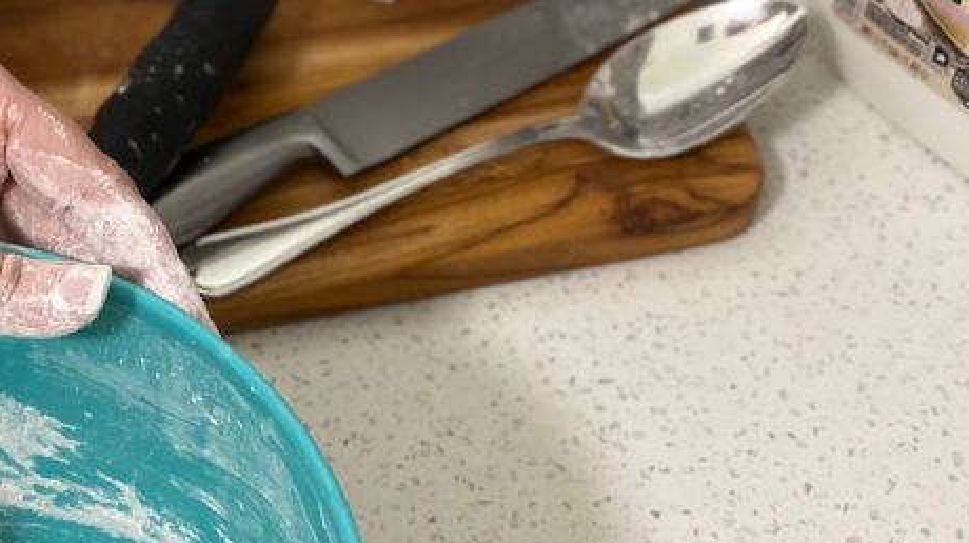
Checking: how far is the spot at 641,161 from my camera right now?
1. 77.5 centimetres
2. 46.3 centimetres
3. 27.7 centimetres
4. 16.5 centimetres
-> 1
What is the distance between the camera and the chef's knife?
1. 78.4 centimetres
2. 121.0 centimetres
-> 1
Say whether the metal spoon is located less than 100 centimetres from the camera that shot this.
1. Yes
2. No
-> 1
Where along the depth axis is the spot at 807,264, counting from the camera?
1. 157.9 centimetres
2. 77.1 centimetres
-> 2
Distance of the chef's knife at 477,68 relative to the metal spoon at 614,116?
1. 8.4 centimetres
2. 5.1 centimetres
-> 2
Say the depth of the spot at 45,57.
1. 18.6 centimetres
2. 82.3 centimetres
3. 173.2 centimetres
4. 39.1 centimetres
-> 2
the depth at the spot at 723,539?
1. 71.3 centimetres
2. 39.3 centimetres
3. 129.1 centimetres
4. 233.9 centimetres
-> 1
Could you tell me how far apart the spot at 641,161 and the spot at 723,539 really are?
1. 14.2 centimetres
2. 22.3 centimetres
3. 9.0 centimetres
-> 1
